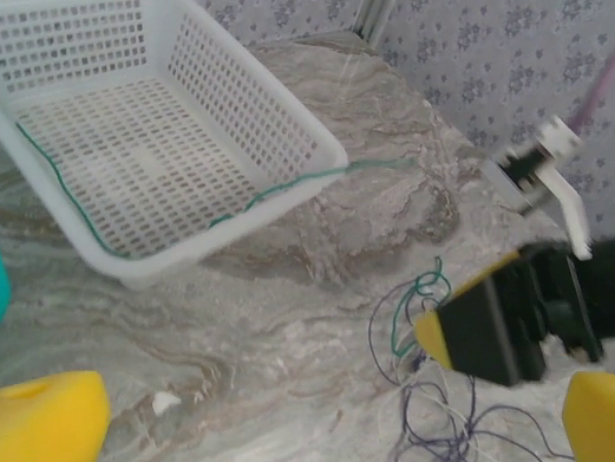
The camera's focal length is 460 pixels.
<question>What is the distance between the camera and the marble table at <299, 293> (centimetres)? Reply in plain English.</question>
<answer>Roughly 48.0cm.</answer>
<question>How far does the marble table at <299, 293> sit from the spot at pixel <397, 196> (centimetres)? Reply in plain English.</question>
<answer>About 21.1cm apart.</answer>
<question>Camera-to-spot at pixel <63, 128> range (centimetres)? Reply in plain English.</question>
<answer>I'd say 51.4cm.</answer>
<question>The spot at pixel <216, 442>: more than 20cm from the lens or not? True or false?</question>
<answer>True.</answer>
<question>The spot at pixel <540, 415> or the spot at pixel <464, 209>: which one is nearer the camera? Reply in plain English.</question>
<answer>the spot at pixel <540, 415></answer>
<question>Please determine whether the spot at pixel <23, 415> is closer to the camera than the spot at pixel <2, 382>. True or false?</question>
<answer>True.</answer>
